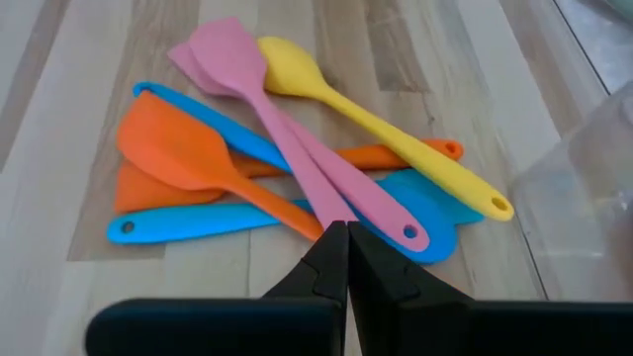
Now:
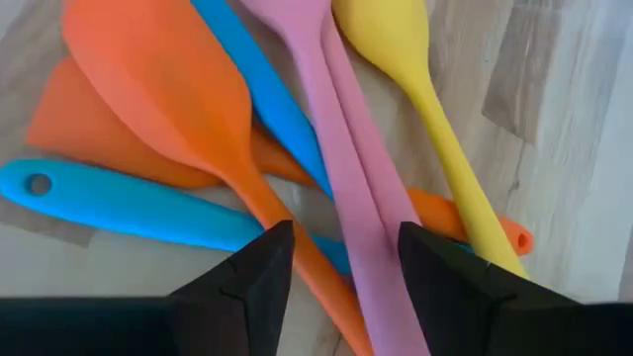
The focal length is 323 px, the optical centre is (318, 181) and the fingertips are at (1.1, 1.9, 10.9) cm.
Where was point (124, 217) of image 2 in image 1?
[179, 227]
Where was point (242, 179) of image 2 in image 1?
[238, 185]
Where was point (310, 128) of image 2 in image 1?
[270, 144]
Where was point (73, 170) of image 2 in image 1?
[145, 214]
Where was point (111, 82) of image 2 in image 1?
[149, 159]
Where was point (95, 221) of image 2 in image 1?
[165, 237]
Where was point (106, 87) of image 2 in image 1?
[148, 163]
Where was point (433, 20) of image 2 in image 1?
[318, 57]
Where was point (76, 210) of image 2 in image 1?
[152, 232]
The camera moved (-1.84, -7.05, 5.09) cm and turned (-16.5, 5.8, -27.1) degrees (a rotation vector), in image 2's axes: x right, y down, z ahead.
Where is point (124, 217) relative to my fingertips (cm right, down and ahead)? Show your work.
Match in image 1: (179, 227)
Lens distortion: small
With the camera's turn undone = (179, 227) rotated by (16.5, -5.8, 27.1) degrees = (151, 54)
Disparity in y = 54 - 217 = -163 px
Pixels from centre = 54 - 181 = -127 px
Depth = (focal length * move down - pixels from centre * move ahead) / disparity = (323 * (-7.05) - (-127) * 5.09) / (-163) = (-2277.15 - (-646.43)) / (-163) = -1630.72 / (-163) = 10.0 cm
Right of the camera = (x - centre x) * depth / focal length = (124 - 318) * 10.0 / 323 = -6.0 cm
Down from the camera = (y - centre y) * depth / focal length = (217 - 181) * 10.0 / 323 = 1.1 cm
Offset = (right, down, depth) - fingertips = (-6.0, 1.1, 10.0) - (1.1, 1.9, 10.9) = (-7.1, -0.8, -0.9) cm
Is that point where the fingertips would close? no
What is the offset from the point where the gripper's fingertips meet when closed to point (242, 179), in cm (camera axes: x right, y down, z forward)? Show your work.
Match in image 1: (238, 185)
Lens distortion: small
With the camera's turn undone = (238, 185) rotated by (16.5, -5.8, 27.1) degrees = (228, 43)
Disparity in y = 43 - 179 = -136 px
Pixels from centre = 43 - 181 = -138 px
Depth = (focal length * move down - pixels from centre * move ahead) / disparity = (323 * (-7.05) - (-138) * 5.09) / (-136) = (-2277.15 - (-702.42)) / (-136) = -1574.73 / (-136) = 11.6 cm
Right of the camera = (x - centre x) * depth / focal length = (242 - 318) * 11.6 / 323 = -2.7 cm
Down from the camera = (y - centre y) * depth / focal length = (179 - 181) * 11.6 / 323 = -0.1 cm
Offset = (right, down, depth) - fingertips = (-2.7, -0.1, 11.6) - (1.1, 1.9, 10.9) = (-3.8, -2.0, 0.7) cm
Is that point where the fingertips would close? maybe
